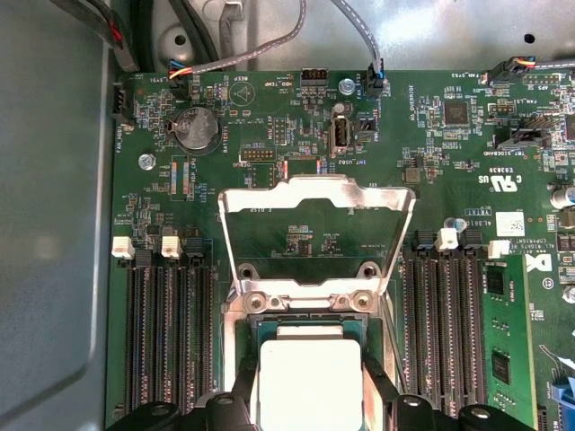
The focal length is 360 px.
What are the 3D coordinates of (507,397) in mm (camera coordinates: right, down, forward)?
(86, 70, 138)

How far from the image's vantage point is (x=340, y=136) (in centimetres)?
15.5

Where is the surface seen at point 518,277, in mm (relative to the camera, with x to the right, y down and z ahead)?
(86, 22, 132)

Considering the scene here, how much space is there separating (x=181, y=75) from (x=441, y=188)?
5.03 inches

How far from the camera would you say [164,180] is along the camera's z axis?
16.6 cm

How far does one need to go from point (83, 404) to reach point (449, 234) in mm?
164

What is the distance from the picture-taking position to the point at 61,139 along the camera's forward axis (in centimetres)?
13.2

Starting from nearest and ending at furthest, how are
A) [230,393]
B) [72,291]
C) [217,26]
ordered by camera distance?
[230,393], [72,291], [217,26]

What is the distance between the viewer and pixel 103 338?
15.7 cm

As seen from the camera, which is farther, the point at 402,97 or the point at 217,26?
the point at 217,26

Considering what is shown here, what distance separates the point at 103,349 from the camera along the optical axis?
0.516 feet

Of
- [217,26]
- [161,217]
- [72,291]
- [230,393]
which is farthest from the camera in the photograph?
[217,26]

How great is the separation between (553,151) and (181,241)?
180 millimetres

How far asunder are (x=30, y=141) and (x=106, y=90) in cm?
5.8

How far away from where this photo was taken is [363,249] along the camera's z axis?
6.40 inches

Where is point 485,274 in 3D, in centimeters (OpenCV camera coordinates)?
(8.6, 2.4, 15.3)

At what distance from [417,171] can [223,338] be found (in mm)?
116

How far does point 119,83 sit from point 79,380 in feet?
0.419

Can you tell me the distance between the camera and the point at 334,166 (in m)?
0.166

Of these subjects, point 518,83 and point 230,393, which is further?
point 518,83

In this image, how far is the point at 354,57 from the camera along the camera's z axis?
18.5 centimetres

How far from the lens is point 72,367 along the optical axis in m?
0.137

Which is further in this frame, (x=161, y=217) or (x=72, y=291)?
(x=161, y=217)
